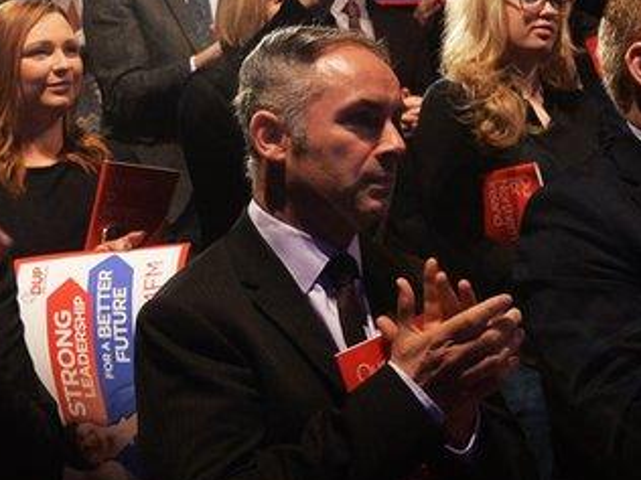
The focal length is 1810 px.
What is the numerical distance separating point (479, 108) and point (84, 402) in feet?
5.34

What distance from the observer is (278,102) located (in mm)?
2990

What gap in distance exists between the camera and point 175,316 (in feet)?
9.21

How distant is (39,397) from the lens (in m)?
2.89

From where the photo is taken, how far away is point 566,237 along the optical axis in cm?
308

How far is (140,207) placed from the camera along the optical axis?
4030mm

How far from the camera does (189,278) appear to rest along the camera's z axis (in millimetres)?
2872

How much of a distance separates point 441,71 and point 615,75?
216 centimetres

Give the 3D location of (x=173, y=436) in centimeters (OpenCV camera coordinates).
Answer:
(-22, 29, 274)

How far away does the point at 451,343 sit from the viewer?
256 cm

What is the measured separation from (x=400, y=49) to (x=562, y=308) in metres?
2.99

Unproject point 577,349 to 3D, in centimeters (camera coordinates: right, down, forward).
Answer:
(43, 18, 300)

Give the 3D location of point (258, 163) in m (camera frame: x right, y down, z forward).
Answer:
(-0.10, -0.13, 3.03)

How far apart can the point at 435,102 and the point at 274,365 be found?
2234 mm

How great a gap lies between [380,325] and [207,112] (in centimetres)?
215

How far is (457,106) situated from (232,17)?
0.68 meters

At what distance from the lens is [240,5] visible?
4.97m

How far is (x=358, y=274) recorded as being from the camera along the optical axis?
9.80 ft
